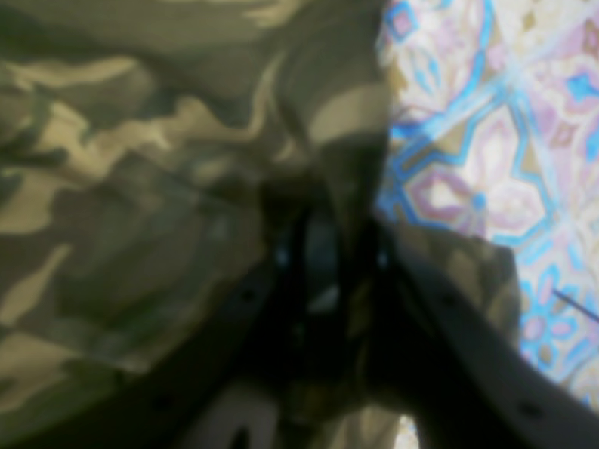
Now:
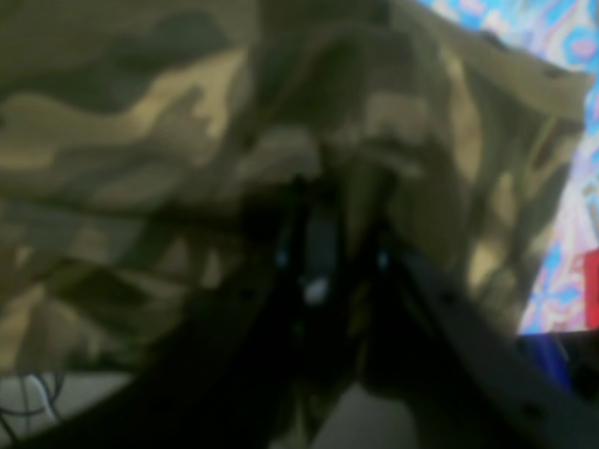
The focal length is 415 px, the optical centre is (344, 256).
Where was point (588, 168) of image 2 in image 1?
hidden
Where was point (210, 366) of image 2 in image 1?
on the gripper
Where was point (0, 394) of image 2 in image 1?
out of view
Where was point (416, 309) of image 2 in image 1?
on the gripper
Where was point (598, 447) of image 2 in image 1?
on the gripper
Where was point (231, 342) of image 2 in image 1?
on the gripper
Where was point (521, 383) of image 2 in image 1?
on the gripper
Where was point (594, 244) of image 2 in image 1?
out of view
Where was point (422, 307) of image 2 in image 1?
on the gripper
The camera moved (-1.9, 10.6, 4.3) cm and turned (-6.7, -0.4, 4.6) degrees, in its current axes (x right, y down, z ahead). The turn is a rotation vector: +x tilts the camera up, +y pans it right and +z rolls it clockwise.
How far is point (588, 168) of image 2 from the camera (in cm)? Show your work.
In image 1: hidden, so can't triangulate
Depth ≈ 22.7 cm
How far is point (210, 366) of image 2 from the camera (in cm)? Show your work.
In image 1: it moves with the camera, so can't triangulate
Depth ≈ 6.6 cm
